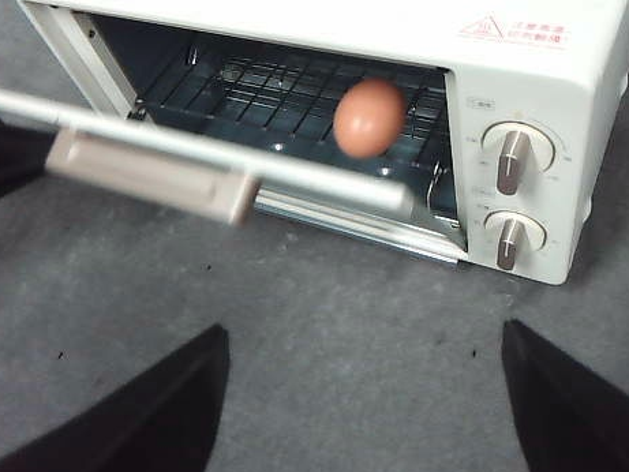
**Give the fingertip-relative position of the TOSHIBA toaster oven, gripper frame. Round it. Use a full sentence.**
Your fingertips get to the TOSHIBA toaster oven if you move the hand 8 cm left, 4 cm up and 25 cm forward.

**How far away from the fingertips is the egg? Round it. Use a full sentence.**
From the fingertips, the distance to the egg comes to 28 cm.

